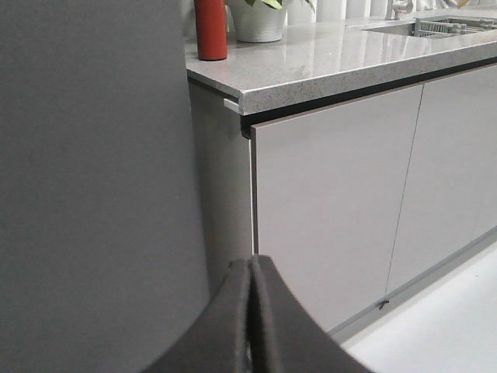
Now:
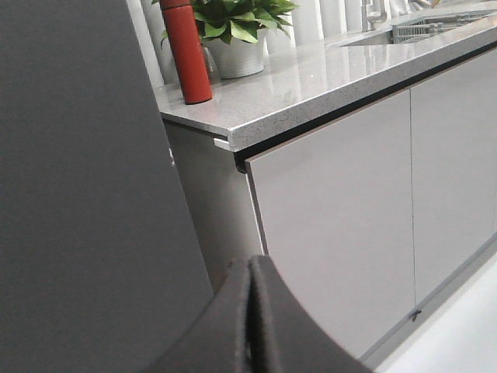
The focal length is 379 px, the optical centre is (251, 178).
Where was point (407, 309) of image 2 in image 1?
[376, 296]
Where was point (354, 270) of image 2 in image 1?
[335, 251]
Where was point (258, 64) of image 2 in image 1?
[278, 32]
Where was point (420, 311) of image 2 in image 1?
[388, 301]
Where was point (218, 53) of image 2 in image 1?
[239, 13]
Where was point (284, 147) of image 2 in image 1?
[292, 119]
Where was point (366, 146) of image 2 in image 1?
[370, 133]
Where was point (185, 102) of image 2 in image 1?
[199, 58]
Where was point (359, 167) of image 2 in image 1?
[359, 153]
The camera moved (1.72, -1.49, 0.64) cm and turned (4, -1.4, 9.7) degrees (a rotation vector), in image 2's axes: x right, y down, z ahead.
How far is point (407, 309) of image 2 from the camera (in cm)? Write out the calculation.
In image 1: (376, 296)
Lens distortion: small
With the camera's turn undone = (376, 296) rotated by (-4, 1.4, -9.7) degrees = (410, 302)
Parallax in y = 302 − 309 = -7 px, too small to triangulate
Estimated depth ≈ 116.2 cm
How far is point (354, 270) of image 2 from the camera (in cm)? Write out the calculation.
In image 1: (335, 251)
Lens distortion: small
With the camera's turn undone = (335, 251) rotated by (-4, 1.4, -9.7) degrees = (360, 263)
Parallax in y = 263 − 270 = -7 px, too small to triangulate
Estimated depth ≈ 96.8 cm
